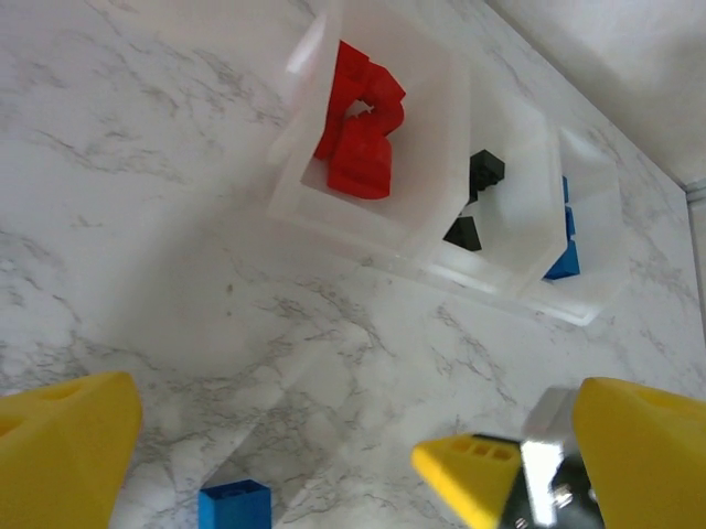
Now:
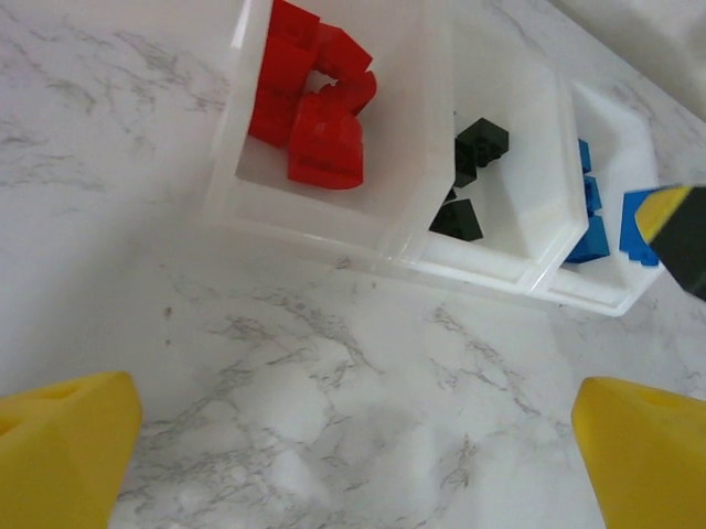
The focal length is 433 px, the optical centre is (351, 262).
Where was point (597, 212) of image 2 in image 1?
[572, 237]
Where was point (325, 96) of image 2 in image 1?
[365, 121]
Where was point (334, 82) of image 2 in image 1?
[370, 109]
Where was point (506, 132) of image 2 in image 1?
[503, 163]
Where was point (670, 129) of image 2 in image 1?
[632, 172]
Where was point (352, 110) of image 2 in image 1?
[383, 133]
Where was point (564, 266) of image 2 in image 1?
[543, 280]
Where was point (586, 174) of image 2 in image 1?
[565, 205]
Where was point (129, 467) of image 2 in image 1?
[196, 413]
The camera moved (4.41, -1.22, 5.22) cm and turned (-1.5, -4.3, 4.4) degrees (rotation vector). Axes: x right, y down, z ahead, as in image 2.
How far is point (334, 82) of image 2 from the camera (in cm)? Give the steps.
Same point in image 1: (370, 109)
Lens distortion: small
Corrected for the turn = (370, 109) rotated by (1.5, 4.3, -4.4) degrees = (391, 93)
Parallax in x = 391 - 334 = 57 px
Pixels from centre = 391 - 351 = 40 px
Depth = (focal length · move right - pixels from centre · move ahead) / parallax = (433 · 4.41 - 40 · 5.22) / 57 = (1909.53 - 208.8) / 57 = 1700.73 / 57 = 29.8 cm
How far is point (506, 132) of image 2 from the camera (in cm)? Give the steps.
Same point in image 1: (503, 163)
Lens distortion: small
Corrected for the turn = (503, 163) rotated by (1.5, 4.3, -4.4) degrees = (533, 135)
Parallax in x = 533 - 506 = 27 px
Pixels from centre = 533 - 351 = 182 px
Depth = (focal length · move right - pixels from centre · move ahead) / parallax = (433 · 4.41 - 182 · 5.22) / 27 = (1909.53 - 950.04) / 27 = 959.49 / 27 = 35.5 cm
